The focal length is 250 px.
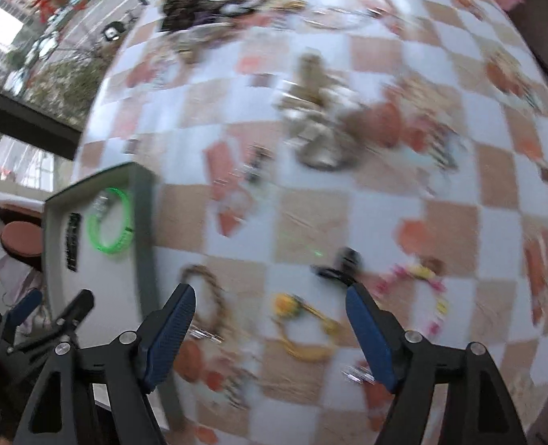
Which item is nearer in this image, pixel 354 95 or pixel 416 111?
pixel 354 95

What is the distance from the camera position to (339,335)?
18.8 centimetres

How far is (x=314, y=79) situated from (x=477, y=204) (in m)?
0.186

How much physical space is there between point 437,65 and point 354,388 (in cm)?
34.6

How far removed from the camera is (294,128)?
194mm

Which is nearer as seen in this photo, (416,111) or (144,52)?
(416,111)

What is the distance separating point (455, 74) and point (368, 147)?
0.161 meters

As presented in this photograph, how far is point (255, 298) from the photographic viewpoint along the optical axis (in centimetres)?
20.8

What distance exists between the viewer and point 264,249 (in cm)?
21.2

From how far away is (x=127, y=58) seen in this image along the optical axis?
0.303 metres

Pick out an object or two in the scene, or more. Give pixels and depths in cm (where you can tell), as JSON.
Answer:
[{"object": "yellow flower bracelet", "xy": [304, 327]}, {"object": "pink bead bracelet", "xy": [425, 287]}, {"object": "black clip", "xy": [341, 263], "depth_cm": 19.6}, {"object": "box", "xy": [144, 231], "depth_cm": 22.4}, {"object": "braided straw ring", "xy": [208, 295]}]

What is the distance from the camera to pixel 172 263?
0.757 feet

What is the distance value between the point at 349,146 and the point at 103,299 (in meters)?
0.319

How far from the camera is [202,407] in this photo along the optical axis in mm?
204

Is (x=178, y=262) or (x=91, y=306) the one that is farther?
(x=178, y=262)

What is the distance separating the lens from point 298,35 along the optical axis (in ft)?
0.775

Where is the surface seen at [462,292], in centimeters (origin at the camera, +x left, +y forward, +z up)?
(-16.8, 16.6, -6.2)

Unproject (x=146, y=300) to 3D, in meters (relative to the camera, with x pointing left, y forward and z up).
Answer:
(0.122, 0.208, -0.076)
